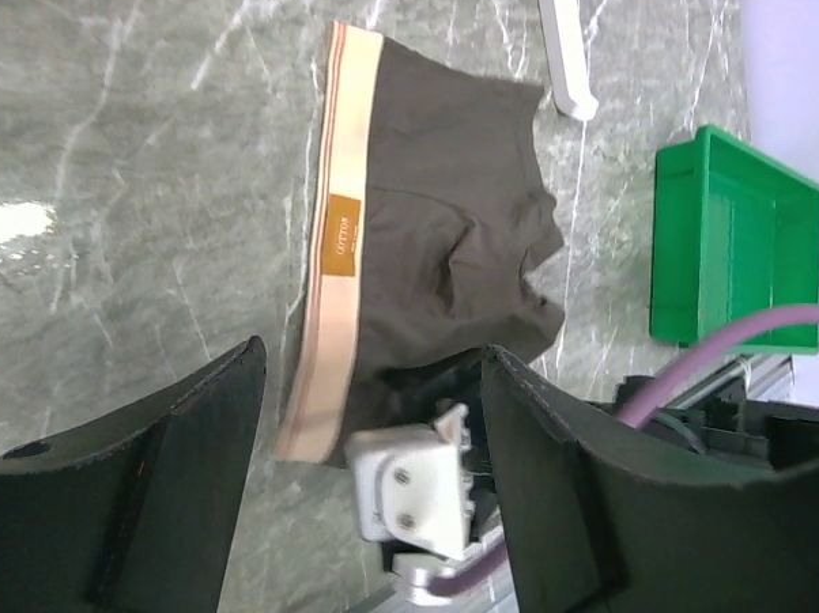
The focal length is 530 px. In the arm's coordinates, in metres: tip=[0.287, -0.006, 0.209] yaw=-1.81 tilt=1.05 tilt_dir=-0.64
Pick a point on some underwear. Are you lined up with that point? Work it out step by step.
Underwear: at (436, 219)
Going straight down, the gripper lands at: (189, 329)
Offset right in the image ~ 0.186 m
Offset up in the image ~ 0.086 m
Image right, in the arm's axes = (cos(yaw), sin(yaw)) = (cos(-1.81), sin(-1.81)) = (-0.237, -0.972)
Image up, in the arm's axes = (-sin(yaw), cos(yaw)) = (0.972, -0.237)
Move = offset right * image right + offset up * image up = 0.186 * (-0.237, -0.972) + 0.086 * (0.972, -0.237) = (0.040, -0.201) m
Goal = tip + move = (0.287, -0.006) + (0.040, -0.201) = (0.327, -0.207) m
Distance to move = sqrt(0.040**2 + (-0.201)**2) = 0.205 m
Lined up (within 0.02 m)? 0.205 >= 0.02, so no
